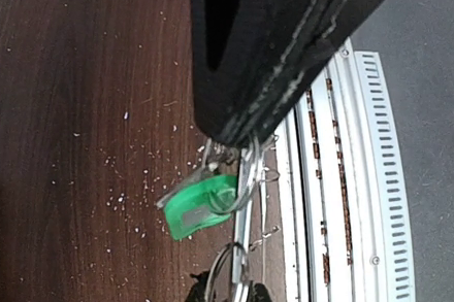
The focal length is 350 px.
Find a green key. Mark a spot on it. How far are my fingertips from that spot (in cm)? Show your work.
Where the fingertips would meet: pixel (228, 297), depth ~ 9.3 cm
Green key: pixel (189, 210), depth ~ 8.4 cm
Forward = object depth - fingertip depth = 8.4 - 9.3 = -0.9 cm
Right of the fingertips ~ -1.0 cm
Down from the fingertips ~ -3.0 cm
Total distance = sqrt(forward**2 + right**2 + down**2) = sqrt((-0.9)**2 + (-1.0)**2 + (-3.0)**2) = 3.3 cm
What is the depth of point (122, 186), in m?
0.39
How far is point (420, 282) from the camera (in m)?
0.35
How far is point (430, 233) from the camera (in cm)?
37.0
